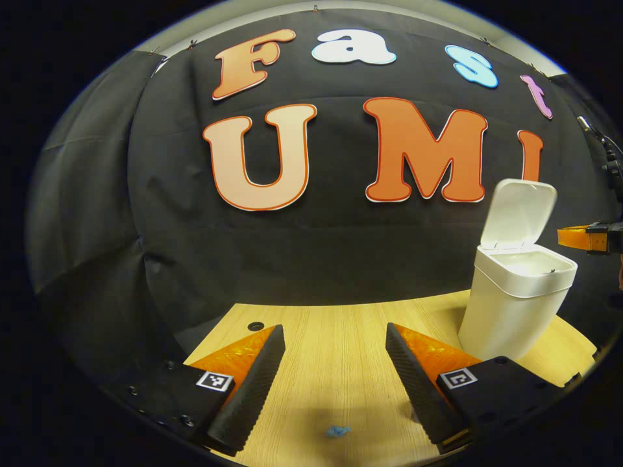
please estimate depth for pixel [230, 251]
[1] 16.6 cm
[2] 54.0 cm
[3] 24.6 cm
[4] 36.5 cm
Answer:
[2] 54.0 cm
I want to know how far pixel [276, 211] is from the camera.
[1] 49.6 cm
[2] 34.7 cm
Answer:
[1] 49.6 cm
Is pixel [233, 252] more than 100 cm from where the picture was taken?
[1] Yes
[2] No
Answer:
[2] No
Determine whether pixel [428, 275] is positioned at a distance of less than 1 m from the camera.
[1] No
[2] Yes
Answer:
[2] Yes
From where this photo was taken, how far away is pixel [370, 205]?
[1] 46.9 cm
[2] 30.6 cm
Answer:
[1] 46.9 cm
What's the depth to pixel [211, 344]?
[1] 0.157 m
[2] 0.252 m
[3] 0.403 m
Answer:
[3] 0.403 m
